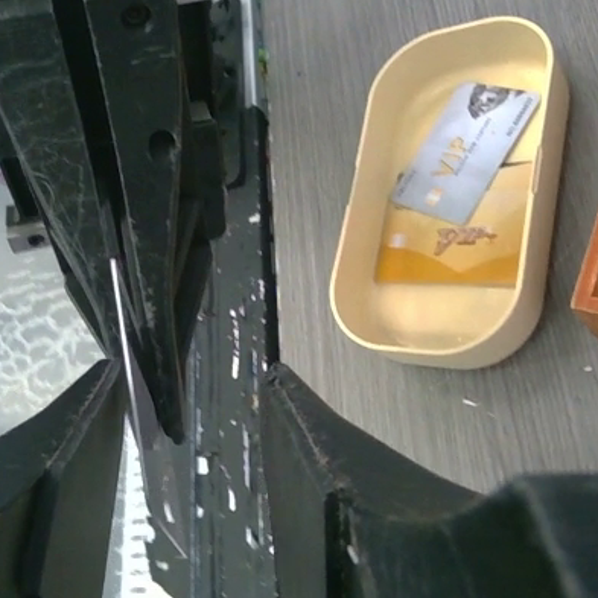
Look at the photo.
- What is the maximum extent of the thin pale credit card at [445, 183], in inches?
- 3.4 inches
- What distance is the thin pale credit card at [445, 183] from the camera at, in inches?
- 14.9 inches
